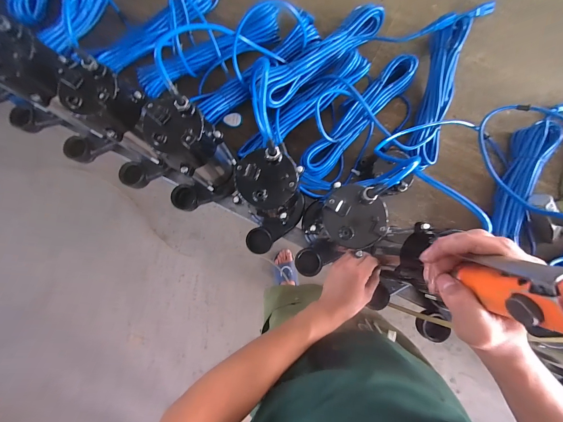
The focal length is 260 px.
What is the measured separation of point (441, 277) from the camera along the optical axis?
0.781 feet

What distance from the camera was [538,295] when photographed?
16.3 centimetres

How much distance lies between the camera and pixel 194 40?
0.64 m

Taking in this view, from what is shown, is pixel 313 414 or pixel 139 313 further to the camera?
pixel 139 313

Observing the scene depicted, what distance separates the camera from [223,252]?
4.572 feet

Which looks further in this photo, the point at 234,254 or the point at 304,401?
the point at 234,254

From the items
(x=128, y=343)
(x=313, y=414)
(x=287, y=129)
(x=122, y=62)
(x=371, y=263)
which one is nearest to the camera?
(x=313, y=414)

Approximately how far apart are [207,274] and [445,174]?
1181mm

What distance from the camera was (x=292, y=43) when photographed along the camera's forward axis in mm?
573

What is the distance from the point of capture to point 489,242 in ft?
0.69

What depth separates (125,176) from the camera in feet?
1.91

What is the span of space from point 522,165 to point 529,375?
48.7cm

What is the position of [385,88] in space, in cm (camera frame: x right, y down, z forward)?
(22.6, -26.7, 56.6)

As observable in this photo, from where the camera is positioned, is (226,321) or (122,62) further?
(226,321)

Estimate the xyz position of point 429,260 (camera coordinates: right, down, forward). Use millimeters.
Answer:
(136, 46, 239)

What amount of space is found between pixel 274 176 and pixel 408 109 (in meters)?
0.43

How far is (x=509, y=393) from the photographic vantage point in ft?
0.82

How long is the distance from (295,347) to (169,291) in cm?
115.4

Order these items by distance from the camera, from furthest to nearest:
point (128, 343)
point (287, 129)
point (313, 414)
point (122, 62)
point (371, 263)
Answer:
point (128, 343) > point (122, 62) > point (287, 129) > point (371, 263) > point (313, 414)

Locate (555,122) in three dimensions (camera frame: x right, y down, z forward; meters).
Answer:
(0.561, -0.181, 0.533)

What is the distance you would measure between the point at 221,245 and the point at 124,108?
3.436 feet

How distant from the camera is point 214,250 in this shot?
139.5 cm

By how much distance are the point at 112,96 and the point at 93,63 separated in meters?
0.05
